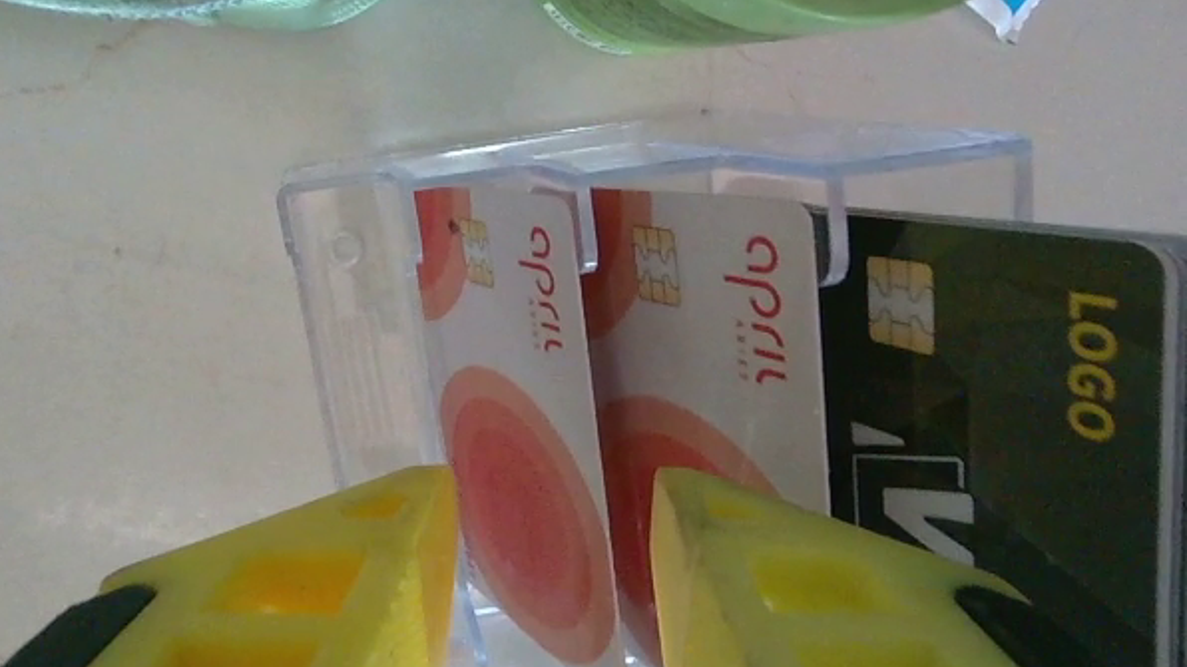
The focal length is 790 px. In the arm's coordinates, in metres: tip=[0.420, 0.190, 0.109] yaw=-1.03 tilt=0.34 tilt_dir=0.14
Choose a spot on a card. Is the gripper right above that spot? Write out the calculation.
Card: pixel (510, 343)
Where the gripper would land: (529, 404)
Gap right in the picture: about -0.003 m
Gap up in the picture: about 0.008 m
Picture right, in the arm's axes = (cos(yaw), sin(yaw)) = (cos(-1.03), sin(-1.03)) = (0.515, -0.857)
Picture up, in the arm's axes = (-sin(yaw), cos(yaw)) = (0.857, 0.515)
Move = gap right * picture right + gap up * picture up = -0.003 * (0.515, -0.857) + 0.008 * (0.857, 0.515) = (0.005, 0.007) m
Target = tip + move = (0.420, 0.190) + (0.005, 0.007) = (0.425, 0.197) m
Length of the move = sqrt(0.005^2 + 0.007^2) = 0.009 m
Lined up (within 0.02 m)? 0.009 < 0.02, so yes
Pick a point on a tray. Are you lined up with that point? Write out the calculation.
Tray: pixel (341, 343)
Where the gripper would land: (529, 404)
Gap right in the picture: about -0.038 m
Gap up in the picture: about -0.007 m, after correcting for the viewing angle (in raw pixels, the point is above the landing spot)
Picture right, in the arm's axes = (cos(yaw), sin(yaw)) = (cos(-1.03), sin(-1.03)) = (0.515, -0.857)
Picture up, in the arm's axes = (-sin(yaw), cos(yaw)) = (0.857, 0.515)
Move = gap right * picture right + gap up * picture up = -0.038 * (0.515, -0.857) + (-0.007) * (0.857, 0.515) = (-0.026, 0.029) m
Target = tip + move = (0.420, 0.190) + (-0.026, 0.029) = (0.394, 0.219) m
Length of the move = sqrt((-0.026)^2 + 0.029^2) = 0.039 m
Lined up (within 0.02 m)? 0.039 >= 0.02, so no
